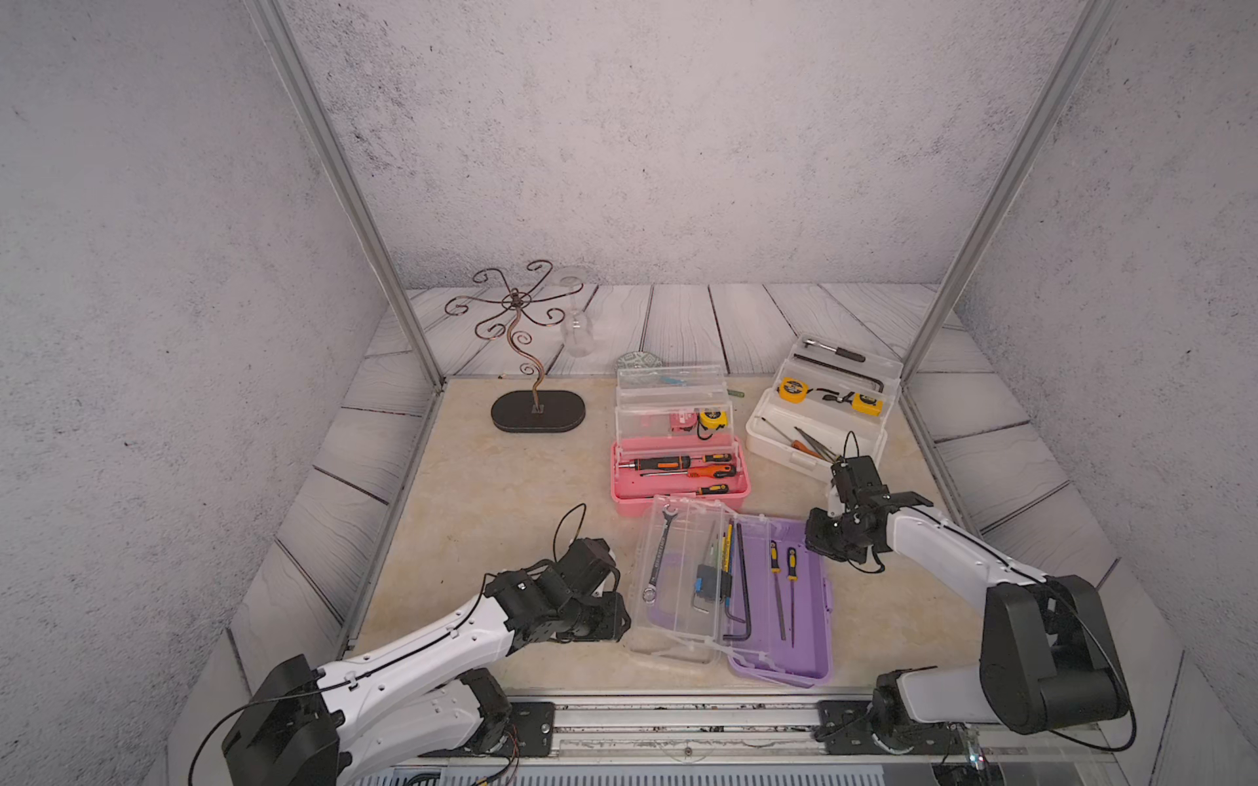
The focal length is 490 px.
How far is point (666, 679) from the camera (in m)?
0.797
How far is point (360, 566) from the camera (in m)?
0.948
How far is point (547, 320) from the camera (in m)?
0.867
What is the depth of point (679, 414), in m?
1.036
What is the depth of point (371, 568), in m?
0.970
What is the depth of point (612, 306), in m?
1.121
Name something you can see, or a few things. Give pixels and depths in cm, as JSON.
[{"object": "pink toolbox with clear lid", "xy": [674, 435], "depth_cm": 102.9}, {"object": "black silver ratchet tool", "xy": [810, 340], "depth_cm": 113.6}, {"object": "clear glass bottle", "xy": [577, 331], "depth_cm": 106.0}, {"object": "long black hex key", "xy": [880, 384], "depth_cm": 105.9}, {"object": "yellow tape measure pink box", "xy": [720, 420], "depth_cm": 102.6}, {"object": "pliers in white box", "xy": [827, 454], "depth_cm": 107.4}]
